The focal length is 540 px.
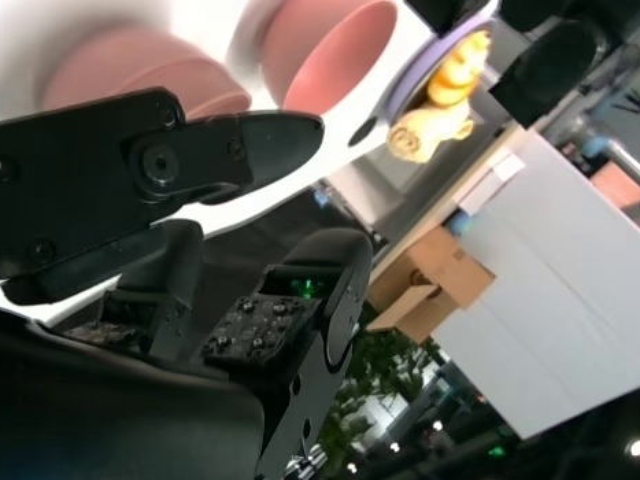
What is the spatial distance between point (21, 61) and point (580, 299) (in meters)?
2.086

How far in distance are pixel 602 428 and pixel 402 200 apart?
308.3cm

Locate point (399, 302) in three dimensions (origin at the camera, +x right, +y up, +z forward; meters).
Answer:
(0.292, -0.233, 2.029)

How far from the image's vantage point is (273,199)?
751 millimetres

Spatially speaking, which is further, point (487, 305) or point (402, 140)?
point (487, 305)

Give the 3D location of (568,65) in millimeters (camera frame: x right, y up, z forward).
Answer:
(113, 80, 259)

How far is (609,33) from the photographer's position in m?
0.258

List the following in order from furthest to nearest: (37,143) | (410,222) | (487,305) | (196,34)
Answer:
(487,305), (410,222), (196,34), (37,143)

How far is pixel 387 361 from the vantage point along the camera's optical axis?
394.0 centimetres

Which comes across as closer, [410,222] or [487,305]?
[410,222]

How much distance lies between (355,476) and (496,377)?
2987mm

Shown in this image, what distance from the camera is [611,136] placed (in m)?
2.082

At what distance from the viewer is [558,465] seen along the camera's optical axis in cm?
407.0

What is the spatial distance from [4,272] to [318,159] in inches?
26.55

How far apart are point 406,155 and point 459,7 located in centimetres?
49.0

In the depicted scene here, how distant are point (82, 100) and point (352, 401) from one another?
13.233ft

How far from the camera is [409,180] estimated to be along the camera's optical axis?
6.207 feet

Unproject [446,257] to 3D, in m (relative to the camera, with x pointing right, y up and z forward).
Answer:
(0.463, -0.065, 2.041)

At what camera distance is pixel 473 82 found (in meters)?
0.750

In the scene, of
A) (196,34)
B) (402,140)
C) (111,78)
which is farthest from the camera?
(402,140)

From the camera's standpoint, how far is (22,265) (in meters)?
0.075

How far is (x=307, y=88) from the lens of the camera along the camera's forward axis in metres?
0.467

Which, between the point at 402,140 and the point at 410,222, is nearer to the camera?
the point at 402,140
